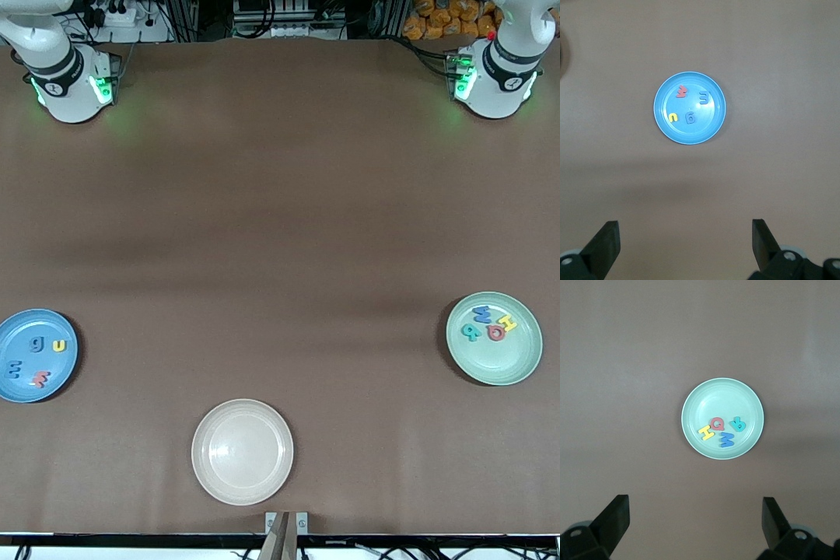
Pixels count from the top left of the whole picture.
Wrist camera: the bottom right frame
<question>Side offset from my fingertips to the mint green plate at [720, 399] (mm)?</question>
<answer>35 millimeters right</answer>
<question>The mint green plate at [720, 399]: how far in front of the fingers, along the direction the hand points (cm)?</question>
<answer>about 41.0 centimeters</answer>
